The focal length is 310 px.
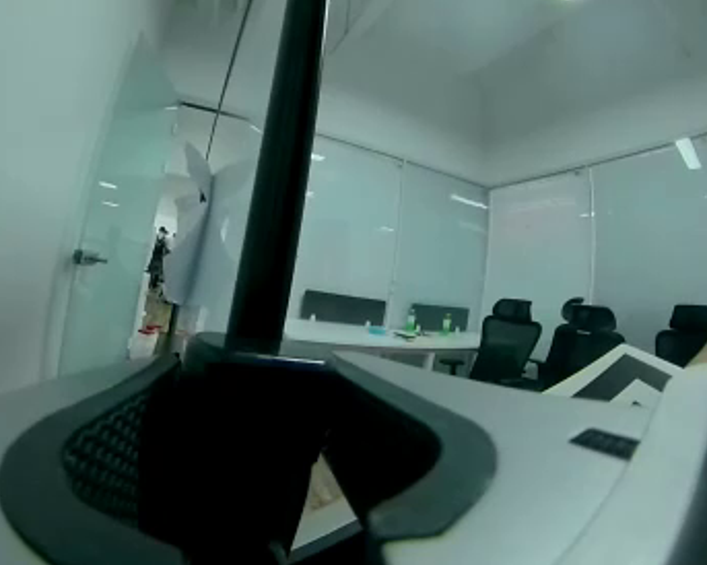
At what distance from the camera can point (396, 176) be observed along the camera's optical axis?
2.696m

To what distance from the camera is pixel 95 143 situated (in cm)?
107.7

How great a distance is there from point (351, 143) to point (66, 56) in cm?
216.9

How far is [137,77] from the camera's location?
120.8 cm

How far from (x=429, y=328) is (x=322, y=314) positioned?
39.72 inches

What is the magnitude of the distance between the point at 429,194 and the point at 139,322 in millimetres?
2712

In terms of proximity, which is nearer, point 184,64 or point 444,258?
point 184,64

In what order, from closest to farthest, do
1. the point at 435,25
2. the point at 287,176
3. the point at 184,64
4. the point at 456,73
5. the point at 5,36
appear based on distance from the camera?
the point at 287,176
the point at 5,36
the point at 184,64
the point at 435,25
the point at 456,73

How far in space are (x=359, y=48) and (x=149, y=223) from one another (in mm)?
2468

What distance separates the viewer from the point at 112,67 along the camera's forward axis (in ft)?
3.239

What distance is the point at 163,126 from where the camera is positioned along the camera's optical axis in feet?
5.841

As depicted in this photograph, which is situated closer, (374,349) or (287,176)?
(287,176)

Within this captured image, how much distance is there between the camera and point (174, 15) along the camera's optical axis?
165.4cm

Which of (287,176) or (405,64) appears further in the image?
(405,64)

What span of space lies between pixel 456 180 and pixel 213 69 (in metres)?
2.429

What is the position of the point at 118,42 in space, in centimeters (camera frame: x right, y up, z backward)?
(-111.5, 120.7, -94.8)

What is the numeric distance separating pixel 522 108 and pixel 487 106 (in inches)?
17.04

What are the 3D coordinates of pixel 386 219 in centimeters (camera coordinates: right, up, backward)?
(28.8, 51.7, -267.7)

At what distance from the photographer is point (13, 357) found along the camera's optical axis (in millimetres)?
774

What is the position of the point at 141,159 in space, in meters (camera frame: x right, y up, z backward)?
(-1.326, 0.760, -1.552)

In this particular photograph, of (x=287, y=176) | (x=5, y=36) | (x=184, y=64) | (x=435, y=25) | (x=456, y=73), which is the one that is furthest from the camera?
(x=456, y=73)

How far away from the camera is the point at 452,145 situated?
115.76 inches

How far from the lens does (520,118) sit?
2.836 meters
